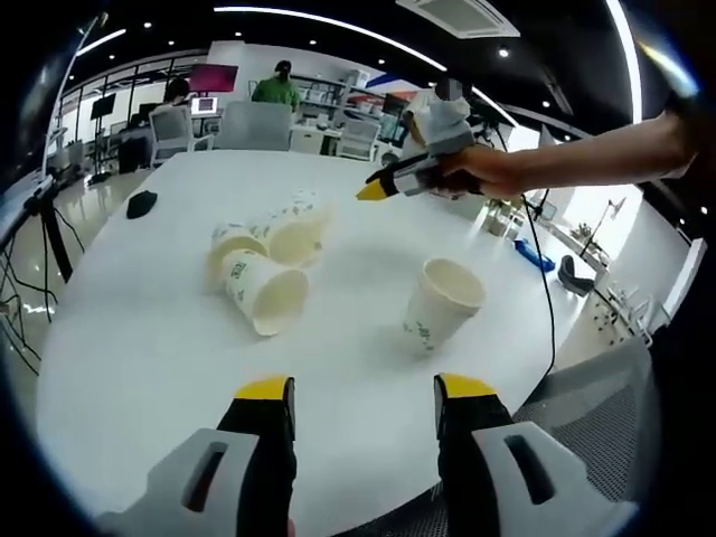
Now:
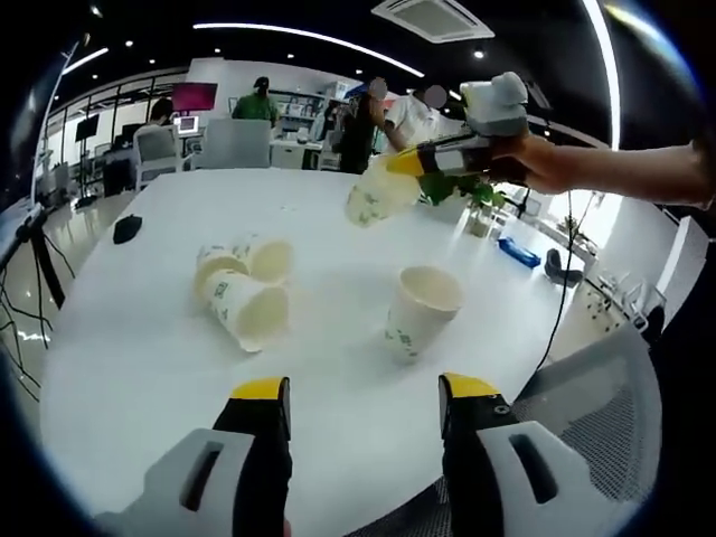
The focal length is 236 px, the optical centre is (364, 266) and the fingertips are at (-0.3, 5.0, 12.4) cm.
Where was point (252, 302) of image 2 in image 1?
[269, 285]
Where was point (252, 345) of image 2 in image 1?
[268, 327]
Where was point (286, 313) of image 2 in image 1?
[305, 297]
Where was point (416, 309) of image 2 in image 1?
[439, 303]
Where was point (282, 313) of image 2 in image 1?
[300, 297]
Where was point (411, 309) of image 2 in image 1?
[432, 302]
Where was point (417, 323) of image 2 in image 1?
[437, 318]
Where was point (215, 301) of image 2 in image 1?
[231, 281]
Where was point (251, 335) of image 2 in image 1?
[267, 317]
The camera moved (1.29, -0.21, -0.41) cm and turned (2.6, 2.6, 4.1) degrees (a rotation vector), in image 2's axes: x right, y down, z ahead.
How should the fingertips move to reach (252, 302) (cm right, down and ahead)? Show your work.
Match in image 1: (269, 285)
Lens distortion: small
Corrected for the turn = (269, 285) rotated by (-2.6, -2.6, -4.1) degrees = (258, 304)
Parallax in x = 258 − 252 = 6 px, too small to triangulate
Estimated depth ≈ 19.9 cm
Right of the camera ≈ -10.4 cm
Down from the camera ≈ 3.4 cm
Offset = (right, down, depth) − fingertips = (-10.4, 3.4, 19.9) − (-0.3, 5.0, 12.4) = (-10.1, -1.6, 7.5) cm
Between the fingers? no
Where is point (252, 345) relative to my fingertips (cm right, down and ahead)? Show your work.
Match in image 1: (268, 327)
Lens distortion: too large to triangulate
Estimated depth ≈ 21.1 cm
Right of the camera ≈ -11.4 cm
Down from the camera ≈ 8.0 cm
Offset = (right, down, depth) − fingertips = (-11.4, 8.0, 21.1) − (-0.3, 5.0, 12.4) = (-11.1, 3.0, 8.7) cm
Between the fingers? no
